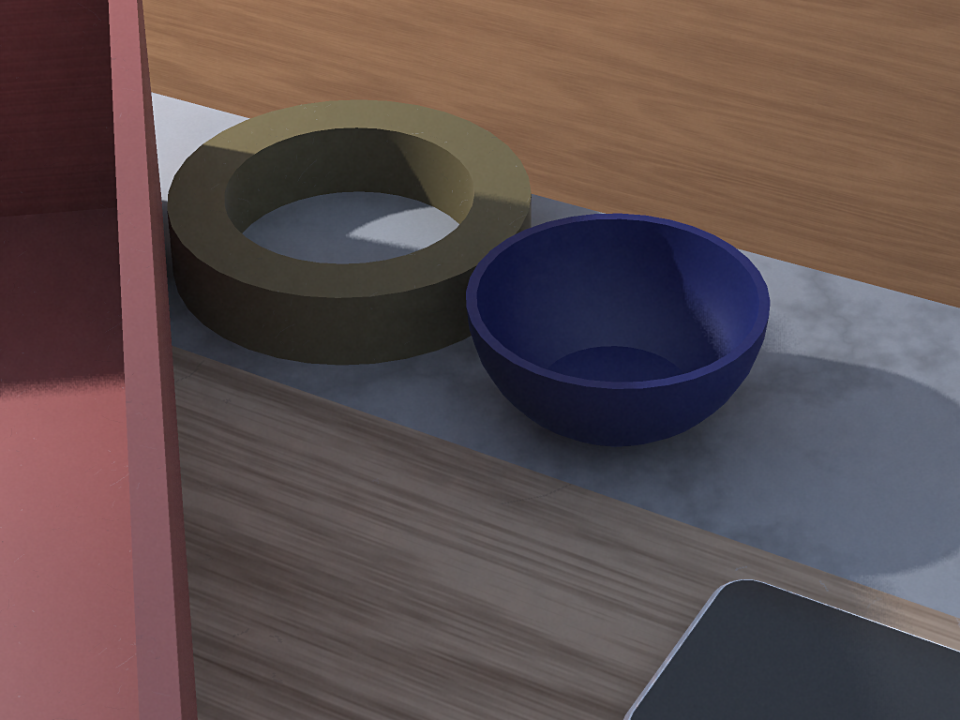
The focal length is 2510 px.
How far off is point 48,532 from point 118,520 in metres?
0.019

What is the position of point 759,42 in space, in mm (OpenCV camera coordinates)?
(109, -124, 979)

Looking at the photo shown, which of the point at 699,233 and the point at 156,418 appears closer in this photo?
the point at 156,418

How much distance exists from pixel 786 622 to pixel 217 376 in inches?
7.55

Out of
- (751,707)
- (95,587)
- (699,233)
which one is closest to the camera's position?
(751,707)

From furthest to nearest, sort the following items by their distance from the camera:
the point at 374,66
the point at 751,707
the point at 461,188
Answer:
the point at 374,66, the point at 461,188, the point at 751,707

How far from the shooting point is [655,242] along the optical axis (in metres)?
0.727

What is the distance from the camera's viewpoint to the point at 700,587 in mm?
653

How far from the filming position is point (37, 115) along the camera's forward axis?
0.770 metres

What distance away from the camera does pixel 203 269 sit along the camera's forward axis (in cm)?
73.4

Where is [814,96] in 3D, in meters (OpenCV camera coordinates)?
(0.131, -0.103, 0.981)

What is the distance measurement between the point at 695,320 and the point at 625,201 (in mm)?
332

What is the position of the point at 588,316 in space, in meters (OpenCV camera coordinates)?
(0.032, -0.013, 0.733)

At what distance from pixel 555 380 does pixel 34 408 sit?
154mm

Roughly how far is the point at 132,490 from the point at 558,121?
0.571m

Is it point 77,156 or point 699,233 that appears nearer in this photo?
point 699,233

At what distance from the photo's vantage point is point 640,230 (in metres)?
0.726

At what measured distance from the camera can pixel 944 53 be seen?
3.098 feet

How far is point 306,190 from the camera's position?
80.2 centimetres

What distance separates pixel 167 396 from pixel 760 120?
0.460 m

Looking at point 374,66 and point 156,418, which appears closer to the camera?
point 156,418

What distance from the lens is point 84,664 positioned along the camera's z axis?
24.68 inches

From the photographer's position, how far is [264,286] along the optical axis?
2.369ft
